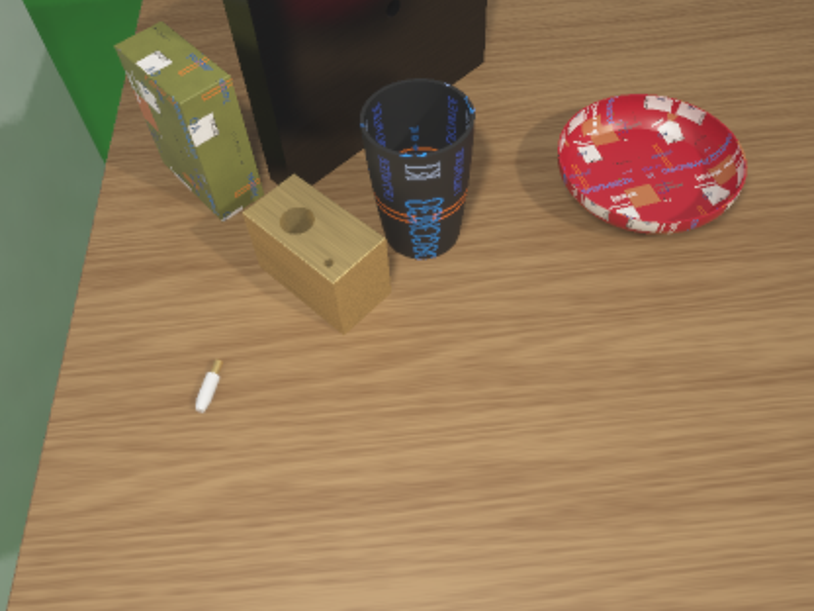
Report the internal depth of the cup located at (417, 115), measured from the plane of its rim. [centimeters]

11

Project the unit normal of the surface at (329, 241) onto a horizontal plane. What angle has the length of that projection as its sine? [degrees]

0

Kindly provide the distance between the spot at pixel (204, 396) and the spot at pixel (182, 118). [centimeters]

18

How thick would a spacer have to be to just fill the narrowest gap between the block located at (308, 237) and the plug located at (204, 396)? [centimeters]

7

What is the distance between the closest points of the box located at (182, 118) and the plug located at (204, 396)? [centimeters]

12

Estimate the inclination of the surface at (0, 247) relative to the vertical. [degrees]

0

